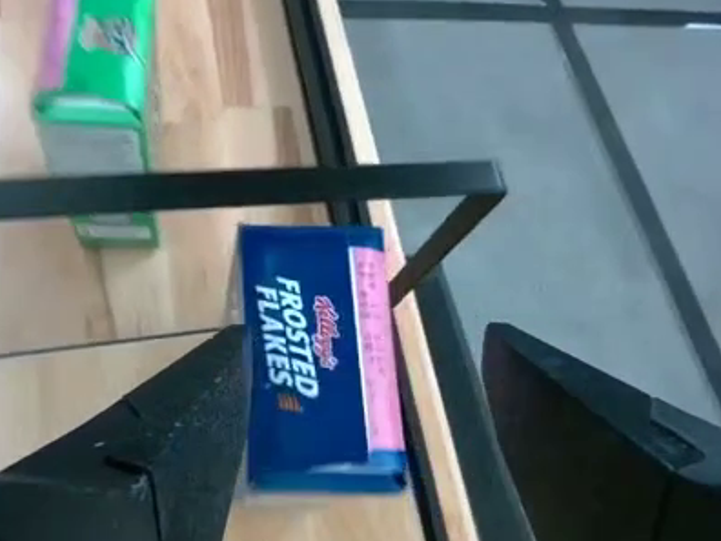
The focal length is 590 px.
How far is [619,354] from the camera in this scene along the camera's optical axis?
144.0cm

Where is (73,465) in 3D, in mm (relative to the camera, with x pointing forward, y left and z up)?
(59, 29, -20)

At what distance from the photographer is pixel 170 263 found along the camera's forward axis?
0.324m

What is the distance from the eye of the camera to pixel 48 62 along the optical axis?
214mm

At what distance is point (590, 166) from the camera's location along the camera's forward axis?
165.1cm

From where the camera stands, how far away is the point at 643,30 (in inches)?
76.75

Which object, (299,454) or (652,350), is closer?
(299,454)

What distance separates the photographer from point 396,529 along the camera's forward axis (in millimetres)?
262

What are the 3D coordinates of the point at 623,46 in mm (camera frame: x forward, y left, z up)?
(1890, -818, 700)

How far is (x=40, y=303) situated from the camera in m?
0.297

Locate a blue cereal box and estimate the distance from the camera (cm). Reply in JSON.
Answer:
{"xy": [314, 359], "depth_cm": 15.0}

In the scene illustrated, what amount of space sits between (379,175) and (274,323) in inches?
1.99

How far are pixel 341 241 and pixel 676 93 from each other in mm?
2033

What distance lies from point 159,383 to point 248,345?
23mm

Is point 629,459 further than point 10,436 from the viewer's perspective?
No

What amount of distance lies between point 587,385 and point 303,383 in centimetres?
8.0

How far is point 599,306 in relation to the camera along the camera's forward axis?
1.480m

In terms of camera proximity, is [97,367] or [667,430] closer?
[667,430]
